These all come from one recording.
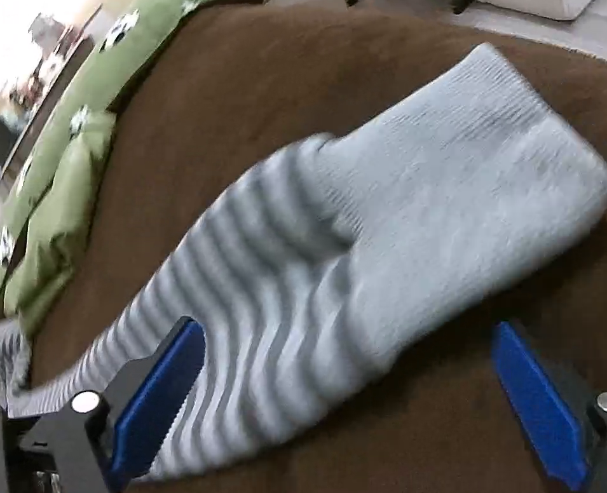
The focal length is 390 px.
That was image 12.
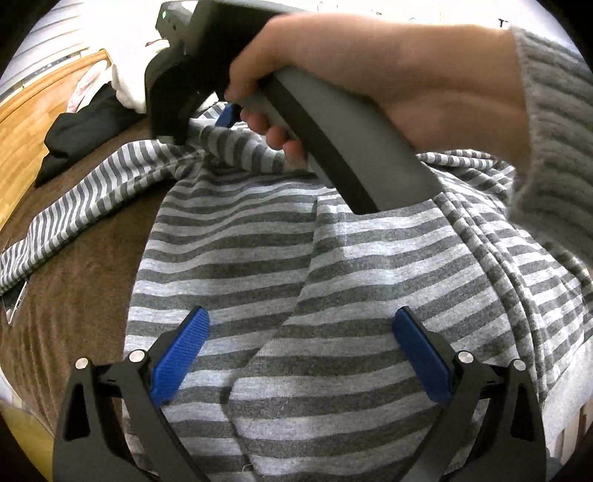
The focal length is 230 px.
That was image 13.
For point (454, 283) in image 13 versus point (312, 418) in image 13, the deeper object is point (454, 283) in image 13.
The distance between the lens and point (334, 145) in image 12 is 14.6 centimetres.
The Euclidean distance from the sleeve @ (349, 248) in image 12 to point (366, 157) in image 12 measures 3.3 centimetres.
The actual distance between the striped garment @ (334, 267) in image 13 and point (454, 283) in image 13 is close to 6.7 centimetres.
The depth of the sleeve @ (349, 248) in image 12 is 14.2 centimetres.
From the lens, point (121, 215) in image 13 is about 18.0 centimetres away.
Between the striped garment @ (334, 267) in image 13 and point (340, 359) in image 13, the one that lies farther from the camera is the striped garment @ (334, 267) in image 13.
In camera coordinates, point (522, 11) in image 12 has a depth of 68.3 centimetres.
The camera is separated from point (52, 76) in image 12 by 145.0 centimetres.
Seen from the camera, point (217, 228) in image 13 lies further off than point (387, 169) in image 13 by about 7.4 centimetres.
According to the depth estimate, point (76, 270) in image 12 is 50.0 centimetres from the camera.
